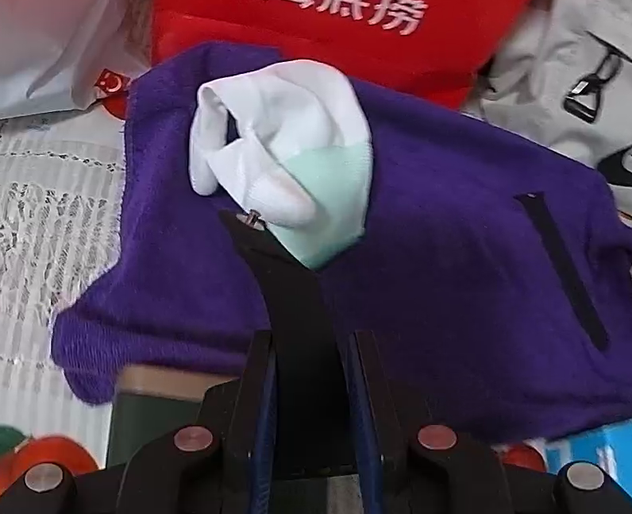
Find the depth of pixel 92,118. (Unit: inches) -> Close to 10.8 in.
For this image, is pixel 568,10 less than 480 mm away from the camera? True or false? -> true
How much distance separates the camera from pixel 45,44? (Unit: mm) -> The camera is 213 mm from pixel 45,44.
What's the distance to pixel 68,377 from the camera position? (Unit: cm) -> The camera is 19.6 cm from pixel 68,377.
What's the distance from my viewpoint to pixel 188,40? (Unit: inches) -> Close to 11.2 in.
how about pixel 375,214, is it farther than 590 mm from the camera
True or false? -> false
